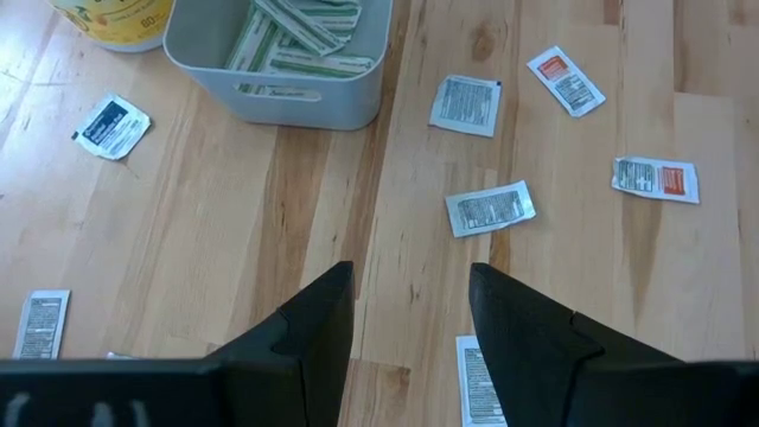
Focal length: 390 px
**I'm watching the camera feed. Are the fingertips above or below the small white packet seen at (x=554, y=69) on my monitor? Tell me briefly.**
In the image, the fingertips are below the small white packet seen at (x=554, y=69).

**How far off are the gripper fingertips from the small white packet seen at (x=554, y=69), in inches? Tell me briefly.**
I estimate 11.0 in.

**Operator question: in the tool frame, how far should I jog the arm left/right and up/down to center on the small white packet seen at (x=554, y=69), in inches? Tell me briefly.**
Go 5.1 in to the right and 2.4 in up.

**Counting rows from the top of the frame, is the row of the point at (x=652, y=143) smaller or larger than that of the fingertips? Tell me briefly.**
The row number is smaller for the point at (x=652, y=143).

